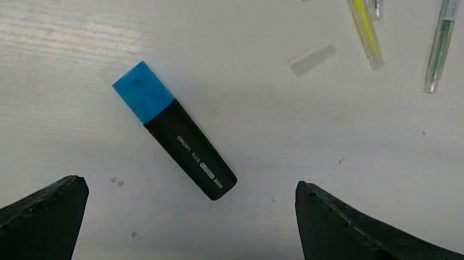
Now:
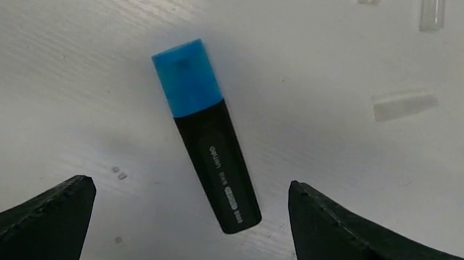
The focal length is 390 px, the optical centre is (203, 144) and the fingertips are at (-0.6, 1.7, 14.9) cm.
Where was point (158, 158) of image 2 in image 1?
[142, 160]
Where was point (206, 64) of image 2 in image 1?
[153, 77]
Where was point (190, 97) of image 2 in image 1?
[150, 104]
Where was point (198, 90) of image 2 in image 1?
[154, 97]
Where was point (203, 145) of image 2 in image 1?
[171, 137]
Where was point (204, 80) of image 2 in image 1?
[156, 88]
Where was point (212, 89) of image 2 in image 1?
[164, 93]
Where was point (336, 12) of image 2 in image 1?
[236, 8]
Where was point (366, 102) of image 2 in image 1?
[284, 65]
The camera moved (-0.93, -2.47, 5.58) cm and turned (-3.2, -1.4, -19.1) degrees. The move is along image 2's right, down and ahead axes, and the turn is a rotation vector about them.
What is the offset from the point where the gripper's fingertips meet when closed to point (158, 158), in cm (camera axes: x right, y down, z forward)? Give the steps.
Match in image 1: (142, 160)
Lens distortion: small
Without the rotation = (142, 160) rotated by (3.2, 1.4, 19.1) degrees = (153, 119)
Shift in y = 119 - 158 = -39 px
Pixels from centre = 119 - 144 = -25 px
Depth = (focal length * move down - pixels from centre * move ahead) / shift = (390 * (-2.47) - (-25) * 5.58) / (-39) = (-963.3 - (-139.5)) / (-39) = -823.8 / (-39) = 21.1 cm
Right of the camera = (x - centre x) * depth / focal length = (158 - 203) * 21.1 / 390 = -2.4 cm
Down from the camera = (y - centre y) * depth / focal length = (158 - 144) * 21.1 / 390 = 0.8 cm
From the fingertips = (right, down, depth) - fingertips = (-2.4, 0.8, 21.1) - (-0.6, 1.7, 14.9) = (-1.8, -0.9, 6.2) cm
Is that point where the fingertips would close? no
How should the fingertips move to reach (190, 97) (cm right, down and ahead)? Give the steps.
Match in image 1: (150, 104)
Lens distortion: small
Without the rotation = (150, 104) rotated by (3.2, 1.4, 19.1) degrees = (179, 69)
Shift in y = 69 - 97 = -28 px
Pixels from centre = 69 - 144 = -75 px
Depth = (focal length * move down - pixels from centre * move ahead) / shift = (390 * (-2.47) - (-75) * 5.58) / (-28) = (-963.3 - (-418.5)) / (-28) = -544.8 / (-28) = 19.5 cm
Right of the camera = (x - centre x) * depth / focal length = (190 - 203) * 19.5 / 390 = -0.7 cm
Down from the camera = (y - centre y) * depth / focal length = (97 - 144) * 19.5 / 390 = -2.4 cm
From the fingertips = (right, down, depth) - fingertips = (-0.7, -2.4, 19.5) - (-0.6, 1.7, 14.9) = (-0.1, -4.1, 4.6) cm
Is that point where the fingertips would close? no
